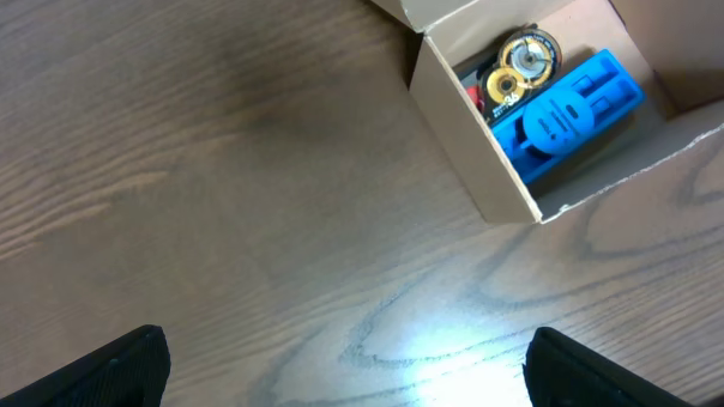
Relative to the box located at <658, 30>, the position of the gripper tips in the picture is lower.
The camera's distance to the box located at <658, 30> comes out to 0.299 m.
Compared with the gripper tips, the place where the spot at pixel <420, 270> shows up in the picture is higher.
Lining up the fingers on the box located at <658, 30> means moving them 0.245 m to the right and 0.067 m up.
